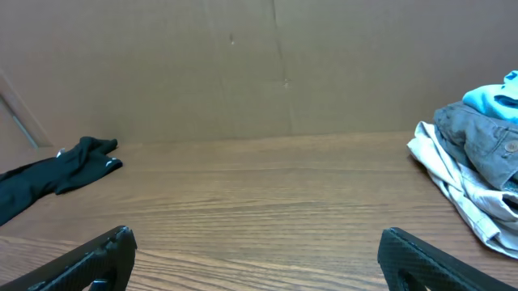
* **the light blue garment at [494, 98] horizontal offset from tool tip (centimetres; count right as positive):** 31.7
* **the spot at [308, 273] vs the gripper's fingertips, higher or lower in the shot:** lower
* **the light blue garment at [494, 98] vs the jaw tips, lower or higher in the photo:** higher
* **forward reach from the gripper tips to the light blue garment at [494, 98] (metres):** 0.275
